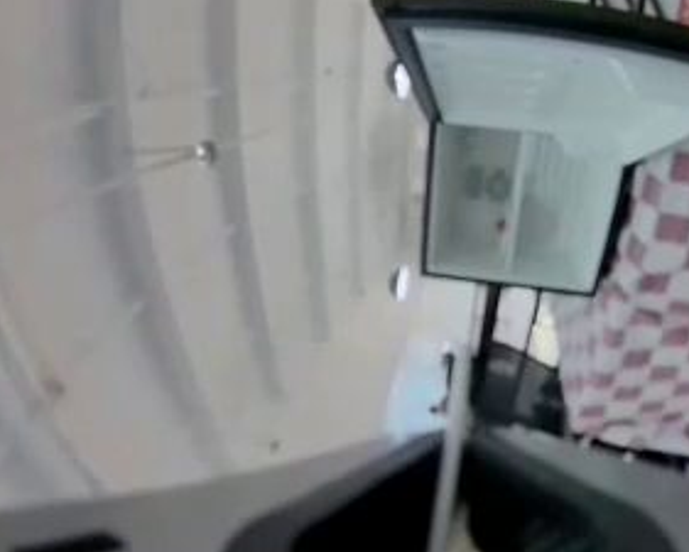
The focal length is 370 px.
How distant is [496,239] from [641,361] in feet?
1.733

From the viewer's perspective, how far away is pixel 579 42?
28.6 centimetres

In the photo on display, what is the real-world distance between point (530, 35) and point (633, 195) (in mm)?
559

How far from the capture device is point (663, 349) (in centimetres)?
67.2

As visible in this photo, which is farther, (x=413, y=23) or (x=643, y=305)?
(x=643, y=305)

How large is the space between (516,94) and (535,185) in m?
0.486

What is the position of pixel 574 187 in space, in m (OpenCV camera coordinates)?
(0.615, -0.242, 0.848)

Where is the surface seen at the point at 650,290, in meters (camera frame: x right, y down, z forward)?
(0.655, 0.042, 0.619)

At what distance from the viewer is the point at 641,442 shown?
2.608 ft

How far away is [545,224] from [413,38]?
0.760m

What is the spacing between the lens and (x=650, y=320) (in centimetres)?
64.9

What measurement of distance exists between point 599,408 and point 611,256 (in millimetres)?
439

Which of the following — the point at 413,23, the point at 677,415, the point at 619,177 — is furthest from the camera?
the point at 677,415

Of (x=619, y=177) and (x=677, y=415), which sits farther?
(x=677, y=415)

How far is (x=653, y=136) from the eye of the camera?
40.4 cm

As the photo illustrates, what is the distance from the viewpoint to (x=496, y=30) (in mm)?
310

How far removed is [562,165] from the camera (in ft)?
2.745

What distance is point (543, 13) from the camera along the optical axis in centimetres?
27.1

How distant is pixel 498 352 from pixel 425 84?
116.7cm

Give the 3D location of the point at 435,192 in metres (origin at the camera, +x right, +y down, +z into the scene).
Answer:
(0.203, -0.193, 0.815)

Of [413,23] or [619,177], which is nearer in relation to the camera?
[413,23]

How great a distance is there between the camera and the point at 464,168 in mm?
951

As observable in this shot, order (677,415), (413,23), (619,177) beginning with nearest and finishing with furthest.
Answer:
1. (413,23)
2. (619,177)
3. (677,415)
